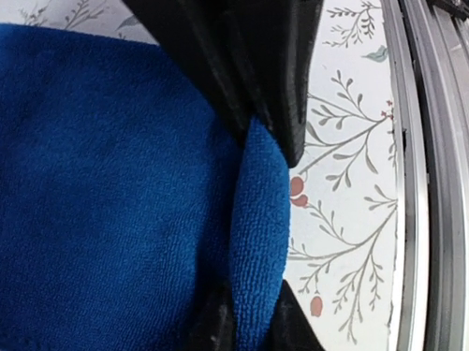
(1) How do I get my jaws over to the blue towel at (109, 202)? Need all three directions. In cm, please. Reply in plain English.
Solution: The hand-frame displacement from the fingertips to the blue towel at (109, 202) is 5.1 cm left, 1.9 cm up and 2.1 cm forward.
